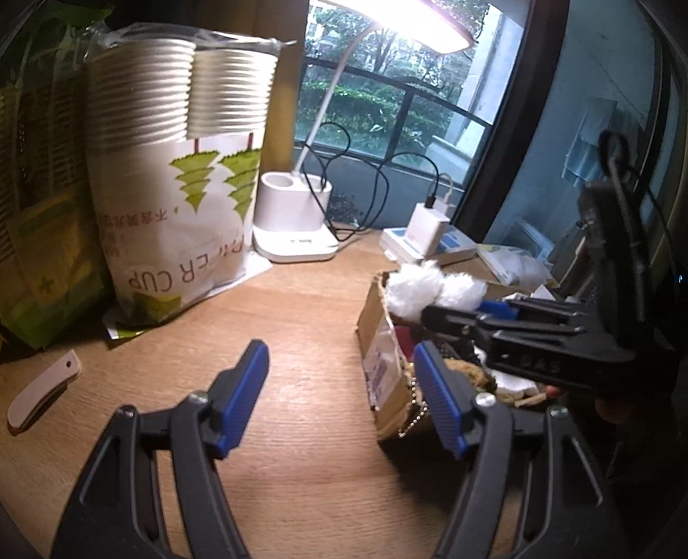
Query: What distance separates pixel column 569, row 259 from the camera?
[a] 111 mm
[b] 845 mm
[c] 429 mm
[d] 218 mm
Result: [c]
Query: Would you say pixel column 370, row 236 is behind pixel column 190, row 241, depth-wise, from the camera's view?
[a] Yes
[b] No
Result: [a]
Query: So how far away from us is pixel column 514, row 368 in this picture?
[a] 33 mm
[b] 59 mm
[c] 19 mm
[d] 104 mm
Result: [d]
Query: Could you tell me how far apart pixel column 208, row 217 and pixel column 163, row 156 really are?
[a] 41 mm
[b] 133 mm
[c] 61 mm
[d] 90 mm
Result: [c]
